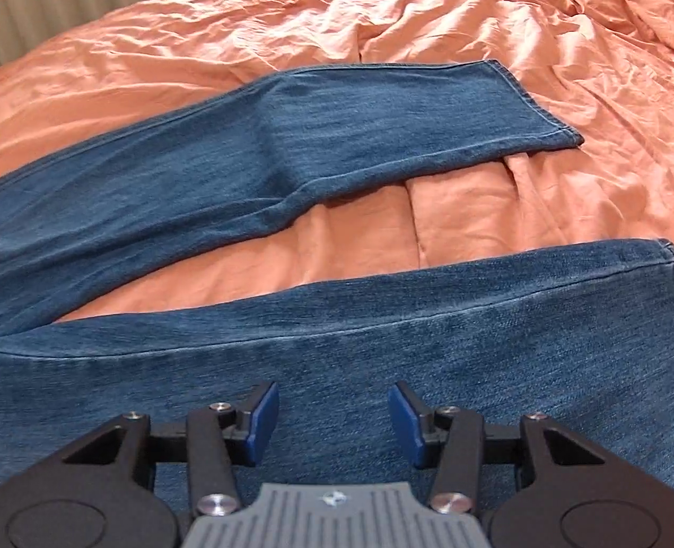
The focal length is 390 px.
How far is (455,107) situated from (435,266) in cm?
20.2

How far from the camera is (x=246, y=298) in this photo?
0.743 feet

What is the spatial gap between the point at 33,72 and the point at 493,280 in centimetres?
90.1

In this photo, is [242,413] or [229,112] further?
[229,112]

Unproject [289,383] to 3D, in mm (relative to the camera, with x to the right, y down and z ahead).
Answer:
(-24, 55, 195)

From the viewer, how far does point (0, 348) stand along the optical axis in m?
0.201

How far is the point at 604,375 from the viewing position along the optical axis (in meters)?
0.179

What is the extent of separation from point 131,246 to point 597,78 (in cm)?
55.3

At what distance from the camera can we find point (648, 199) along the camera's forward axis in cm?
26.8

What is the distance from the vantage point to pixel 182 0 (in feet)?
2.116

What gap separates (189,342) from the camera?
0.210 m

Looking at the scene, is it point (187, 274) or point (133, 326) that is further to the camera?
point (187, 274)

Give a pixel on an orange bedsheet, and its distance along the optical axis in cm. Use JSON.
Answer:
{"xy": [288, 29], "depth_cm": 47.2}

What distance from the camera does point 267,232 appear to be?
266 mm

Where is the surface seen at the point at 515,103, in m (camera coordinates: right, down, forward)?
(0.181, -0.176, 0.349)

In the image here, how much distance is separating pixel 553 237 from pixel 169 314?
255 mm

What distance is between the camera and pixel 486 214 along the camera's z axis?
260mm

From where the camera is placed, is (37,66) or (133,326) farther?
(37,66)
